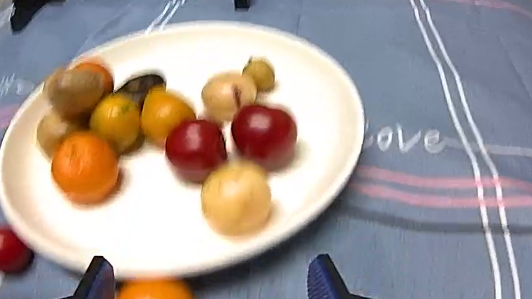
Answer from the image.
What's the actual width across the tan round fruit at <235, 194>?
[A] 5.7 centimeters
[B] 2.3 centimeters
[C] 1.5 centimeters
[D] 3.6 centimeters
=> D
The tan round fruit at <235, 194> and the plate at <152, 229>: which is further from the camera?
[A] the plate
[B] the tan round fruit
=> A
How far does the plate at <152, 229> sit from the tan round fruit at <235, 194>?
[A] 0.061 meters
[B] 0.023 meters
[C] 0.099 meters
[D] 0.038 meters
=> A
